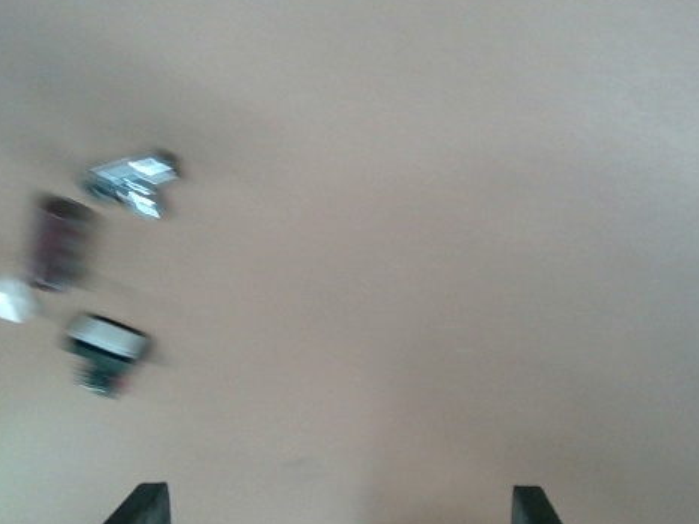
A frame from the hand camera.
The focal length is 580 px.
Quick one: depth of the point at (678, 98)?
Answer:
The depth is 354 millimetres.
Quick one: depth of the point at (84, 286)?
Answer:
The depth is 438 millimetres.
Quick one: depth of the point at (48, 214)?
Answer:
The depth is 396 millimetres.
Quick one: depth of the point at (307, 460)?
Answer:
The depth is 486 millimetres.
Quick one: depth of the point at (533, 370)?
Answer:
The depth is 436 millimetres.
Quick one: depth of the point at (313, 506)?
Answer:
The depth is 506 millimetres.
